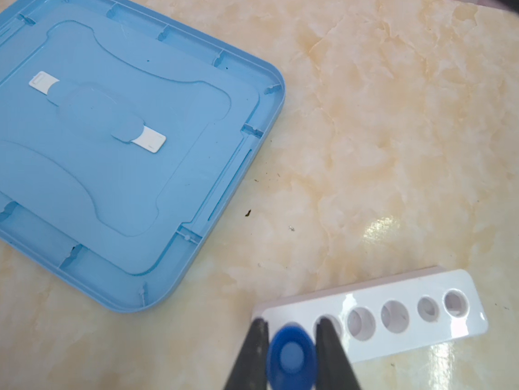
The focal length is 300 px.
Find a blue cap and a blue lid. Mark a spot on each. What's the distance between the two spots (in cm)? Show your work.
Blue cap: at (290, 369), depth ~ 8.0 cm
Blue lid: at (87, 128), depth ~ 29.6 cm
Offset across the image ~ 21.2 cm
Depth offset = 29.6 - 8.0 = 21.6 cm
Straight-line distance = sqrt(offset across the image**2 + depth offset**2) = sqrt(21.2**2 + 21.6**2) = 30.3 cm
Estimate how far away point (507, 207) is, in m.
0.27
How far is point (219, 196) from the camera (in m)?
0.27
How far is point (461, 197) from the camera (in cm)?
27.5
